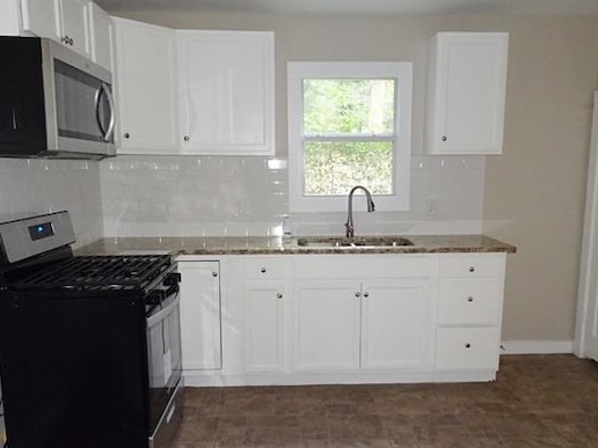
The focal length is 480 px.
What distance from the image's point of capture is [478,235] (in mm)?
3497

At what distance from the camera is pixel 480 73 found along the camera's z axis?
10.1 ft

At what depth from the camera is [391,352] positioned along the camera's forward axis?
3089 mm

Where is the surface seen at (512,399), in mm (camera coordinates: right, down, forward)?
(1338, 1102, 2914)

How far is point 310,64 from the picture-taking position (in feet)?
11.0

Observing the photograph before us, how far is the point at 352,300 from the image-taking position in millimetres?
3040

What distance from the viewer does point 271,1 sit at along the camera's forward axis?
308 centimetres

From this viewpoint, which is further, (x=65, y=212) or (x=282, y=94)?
(x=282, y=94)

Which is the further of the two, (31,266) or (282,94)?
(282,94)

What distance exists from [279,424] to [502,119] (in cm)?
238

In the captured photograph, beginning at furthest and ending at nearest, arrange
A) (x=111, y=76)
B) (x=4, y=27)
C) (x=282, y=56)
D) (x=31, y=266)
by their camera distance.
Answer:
1. (x=282, y=56)
2. (x=111, y=76)
3. (x=31, y=266)
4. (x=4, y=27)

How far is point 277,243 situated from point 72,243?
1.24m

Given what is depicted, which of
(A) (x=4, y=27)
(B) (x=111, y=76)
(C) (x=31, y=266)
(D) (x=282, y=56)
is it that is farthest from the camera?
(D) (x=282, y=56)

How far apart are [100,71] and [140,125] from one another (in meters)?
0.57

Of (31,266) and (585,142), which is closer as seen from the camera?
(31,266)

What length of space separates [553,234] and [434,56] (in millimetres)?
1625

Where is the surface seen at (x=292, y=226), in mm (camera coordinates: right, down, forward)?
(-46, 18, 3527)

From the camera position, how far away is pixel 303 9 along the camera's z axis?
10.6 feet

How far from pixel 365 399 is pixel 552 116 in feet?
7.96

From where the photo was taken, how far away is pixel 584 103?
3.43 m

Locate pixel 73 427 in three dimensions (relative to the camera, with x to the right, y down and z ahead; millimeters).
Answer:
(-995, 901, 2107)

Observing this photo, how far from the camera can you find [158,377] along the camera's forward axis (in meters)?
2.25

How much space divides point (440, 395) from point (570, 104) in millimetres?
2286
